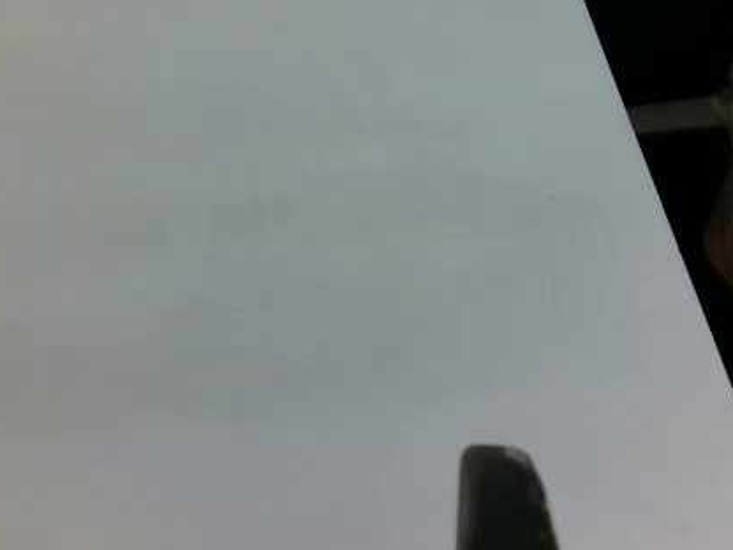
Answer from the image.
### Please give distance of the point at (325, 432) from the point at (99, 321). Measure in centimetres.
Roughly 11.4 cm

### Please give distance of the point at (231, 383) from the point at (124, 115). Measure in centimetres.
Roughly 16.0 cm

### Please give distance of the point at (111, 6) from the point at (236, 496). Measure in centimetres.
Roughly 28.5 cm

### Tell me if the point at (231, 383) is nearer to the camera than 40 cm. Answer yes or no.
No

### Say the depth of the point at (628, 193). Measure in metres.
Roughly 0.553 m

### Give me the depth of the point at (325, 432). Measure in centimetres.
Roughly 46.9 cm

